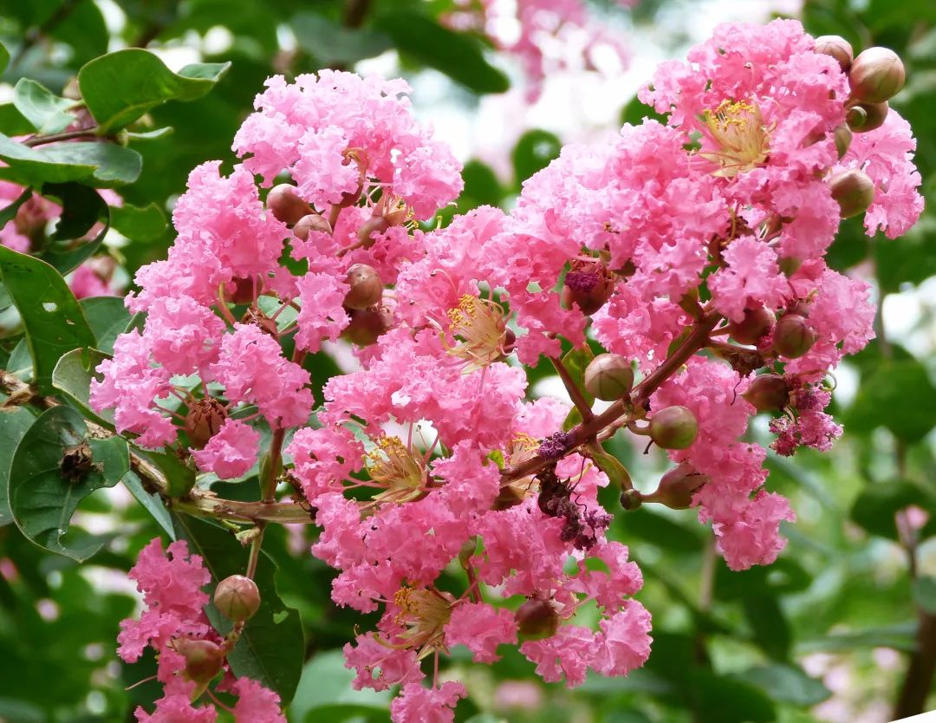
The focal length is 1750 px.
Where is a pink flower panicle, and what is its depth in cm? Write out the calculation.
Location: (484, 307)
Edge pixels: (147, 555), (916, 189)
Apparent size = sqrt((916 - 147)**2 + (555 - 189)**2) = 852 px
Physical size ~ 14.6 cm
Distance = focal length * physical size / apparent size = 1750 * 14.6 / 852 = 30.0 cm
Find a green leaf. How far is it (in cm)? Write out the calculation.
Location: (266, 627)
Edge pixels: (195, 517), (294, 692)
Apparent size = sqrt((294 - 195)**2 + (692 - 517)**2) = 201 px
Physical size ~ 3.7 cm
Distance = focal length * physical size / apparent size = 1750 * 3.7 / 201 = 32.2 cm
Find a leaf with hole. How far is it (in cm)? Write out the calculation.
Location: (60, 487)
Edge pixels: (50, 550), (71, 408)
Apparent size = sqrt((71 - 50)**2 + (550 - 408)**2) = 144 px
Physical size ~ 2.5 cm
Distance = focal length * physical size / apparent size = 1750 * 2.5 / 144 = 30.4 cm
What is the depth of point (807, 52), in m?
0.285
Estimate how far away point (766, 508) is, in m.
0.304
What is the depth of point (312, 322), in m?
0.299
